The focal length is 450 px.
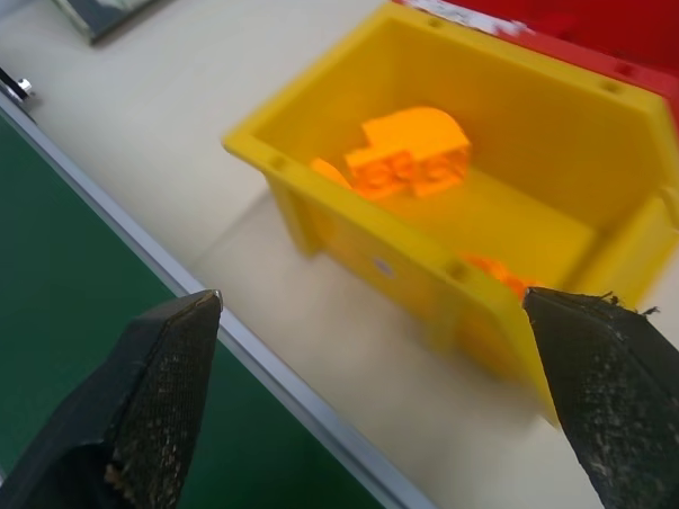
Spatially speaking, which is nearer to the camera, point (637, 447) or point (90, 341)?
point (637, 447)

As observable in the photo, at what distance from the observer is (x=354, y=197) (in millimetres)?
170

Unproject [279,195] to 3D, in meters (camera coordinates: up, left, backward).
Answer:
(0.027, 0.027, -0.205)

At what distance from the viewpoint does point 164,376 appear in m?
0.071

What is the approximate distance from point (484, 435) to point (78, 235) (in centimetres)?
19.9

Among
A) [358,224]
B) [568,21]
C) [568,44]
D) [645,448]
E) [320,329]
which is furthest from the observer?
[568,21]

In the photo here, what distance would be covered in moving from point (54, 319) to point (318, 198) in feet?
0.385

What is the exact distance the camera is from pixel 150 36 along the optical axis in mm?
401

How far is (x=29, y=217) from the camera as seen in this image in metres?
0.209

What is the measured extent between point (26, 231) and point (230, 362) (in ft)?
0.423

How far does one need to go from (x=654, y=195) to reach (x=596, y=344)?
0.145 m

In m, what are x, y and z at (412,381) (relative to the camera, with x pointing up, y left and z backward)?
(-0.059, -0.034, -0.205)

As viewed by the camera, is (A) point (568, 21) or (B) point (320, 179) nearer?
(B) point (320, 179)

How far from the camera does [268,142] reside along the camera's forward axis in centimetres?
20.6

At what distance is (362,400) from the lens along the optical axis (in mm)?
205

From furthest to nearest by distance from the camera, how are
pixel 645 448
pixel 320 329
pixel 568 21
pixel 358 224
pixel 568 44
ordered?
1. pixel 568 21
2. pixel 320 329
3. pixel 568 44
4. pixel 358 224
5. pixel 645 448

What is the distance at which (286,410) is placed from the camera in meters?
0.143

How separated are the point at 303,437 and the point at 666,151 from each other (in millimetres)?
173

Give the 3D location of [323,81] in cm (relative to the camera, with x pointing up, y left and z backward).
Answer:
(8.3, 0.8, -21.5)

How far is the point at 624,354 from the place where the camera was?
0.222 ft

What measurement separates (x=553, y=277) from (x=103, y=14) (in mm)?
420

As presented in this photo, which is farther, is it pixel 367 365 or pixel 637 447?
pixel 367 365

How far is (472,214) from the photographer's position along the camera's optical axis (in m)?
0.239
